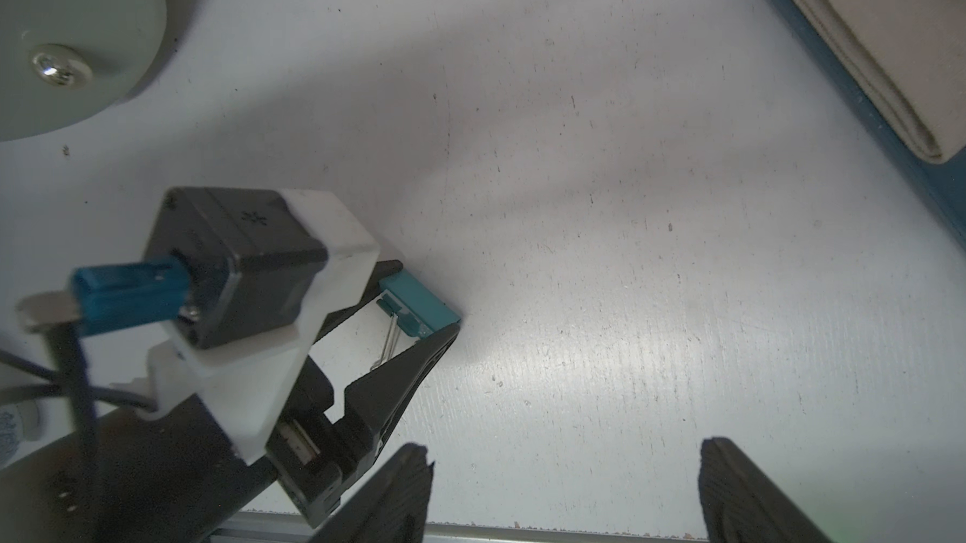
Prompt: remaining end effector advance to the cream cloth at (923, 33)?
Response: 3.5 inches

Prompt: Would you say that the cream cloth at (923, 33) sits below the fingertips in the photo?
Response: no

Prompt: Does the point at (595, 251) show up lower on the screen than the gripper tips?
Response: no

